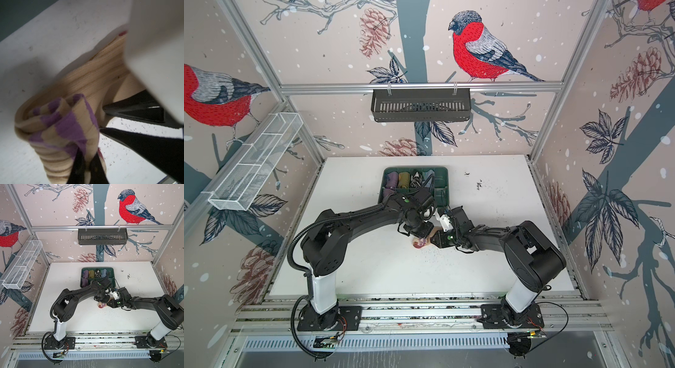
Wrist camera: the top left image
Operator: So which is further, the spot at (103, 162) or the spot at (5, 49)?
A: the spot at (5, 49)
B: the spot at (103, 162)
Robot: B
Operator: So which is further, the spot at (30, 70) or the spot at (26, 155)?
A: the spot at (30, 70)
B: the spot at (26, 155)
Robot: B
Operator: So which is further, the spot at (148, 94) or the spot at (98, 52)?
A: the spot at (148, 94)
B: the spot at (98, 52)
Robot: B
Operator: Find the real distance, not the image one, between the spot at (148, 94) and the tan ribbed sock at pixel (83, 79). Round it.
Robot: 6cm
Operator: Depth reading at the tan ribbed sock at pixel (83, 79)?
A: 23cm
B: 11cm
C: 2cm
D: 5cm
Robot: B
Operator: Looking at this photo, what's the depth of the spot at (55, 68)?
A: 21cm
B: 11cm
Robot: B
